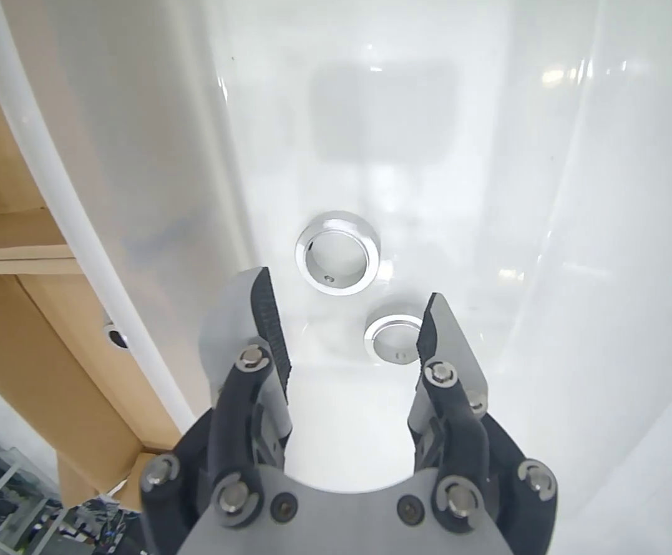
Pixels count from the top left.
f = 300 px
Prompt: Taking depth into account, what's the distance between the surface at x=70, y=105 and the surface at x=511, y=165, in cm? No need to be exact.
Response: 18 centimetres

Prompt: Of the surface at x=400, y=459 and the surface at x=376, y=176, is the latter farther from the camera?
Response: No

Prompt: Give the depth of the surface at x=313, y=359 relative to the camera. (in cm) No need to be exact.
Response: 23 centimetres

